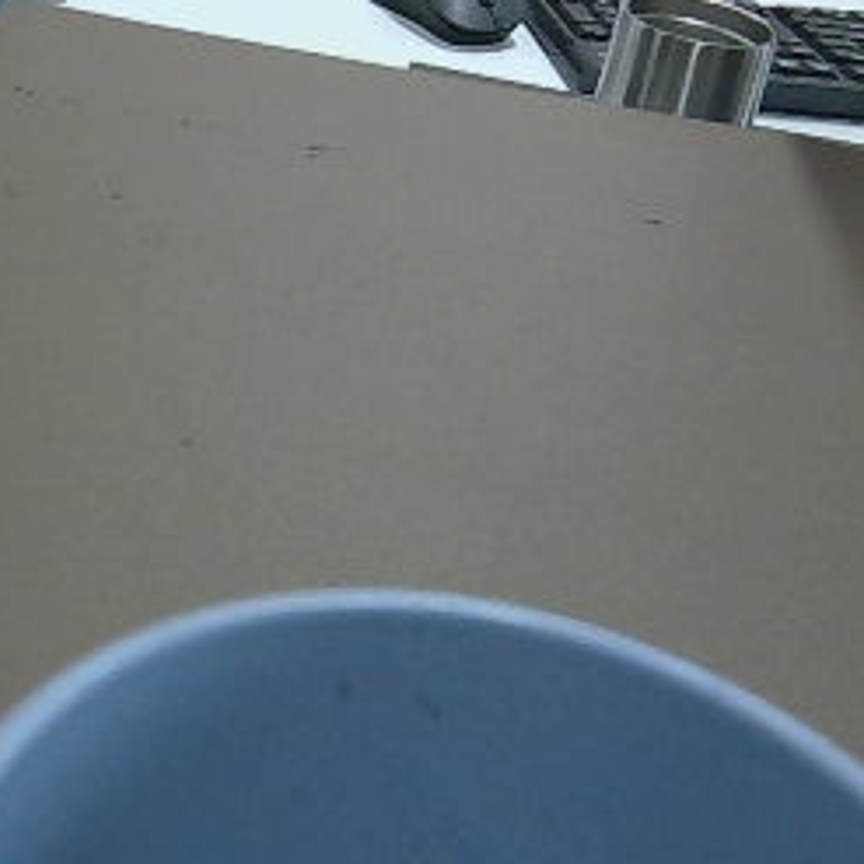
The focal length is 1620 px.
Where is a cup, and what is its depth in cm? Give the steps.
Position in the image: (690, 57)
Edges: (609, 41), (767, 73)
Size in the image = √((767 − 609)² + (73 − 41)²) = 161 px
Physical size ≈ 5.6 cm
Distance from the camera = focal length × physical size ÷ size in the image = 1620 × 5.6 ÷ 161 = 56.3 cm
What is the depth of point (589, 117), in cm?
53.9
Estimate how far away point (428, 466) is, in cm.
34.5
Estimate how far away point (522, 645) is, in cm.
19.4
